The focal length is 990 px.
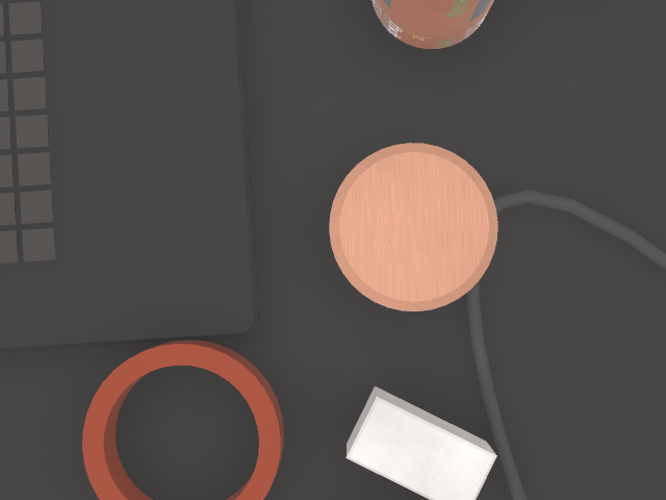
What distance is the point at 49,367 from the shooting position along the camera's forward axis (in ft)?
1.67

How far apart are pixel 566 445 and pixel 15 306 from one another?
0.29 meters

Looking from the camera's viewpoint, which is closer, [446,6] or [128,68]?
[446,6]

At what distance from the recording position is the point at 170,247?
497mm

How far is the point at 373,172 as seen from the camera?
0.39 meters

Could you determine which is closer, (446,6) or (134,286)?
(446,6)

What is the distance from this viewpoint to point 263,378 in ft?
1.65

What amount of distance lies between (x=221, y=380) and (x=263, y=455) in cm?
4.8

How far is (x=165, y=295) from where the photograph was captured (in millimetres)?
496

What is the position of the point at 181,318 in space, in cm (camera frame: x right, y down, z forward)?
(-7.6, 3.4, 49.6)

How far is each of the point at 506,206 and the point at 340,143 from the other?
0.09m

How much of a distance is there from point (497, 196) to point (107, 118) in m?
0.20

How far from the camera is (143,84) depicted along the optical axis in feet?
1.63

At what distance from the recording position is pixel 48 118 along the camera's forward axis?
1.636ft

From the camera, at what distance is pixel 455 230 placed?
0.38 m

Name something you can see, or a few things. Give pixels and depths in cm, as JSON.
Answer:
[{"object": "block", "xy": [418, 449], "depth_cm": 46.4}, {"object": "can", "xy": [413, 227], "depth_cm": 38.4}]

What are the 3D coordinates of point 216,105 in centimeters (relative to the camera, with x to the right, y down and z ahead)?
(-5.8, -7.2, 49.7)

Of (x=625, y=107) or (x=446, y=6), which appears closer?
(x=446, y=6)
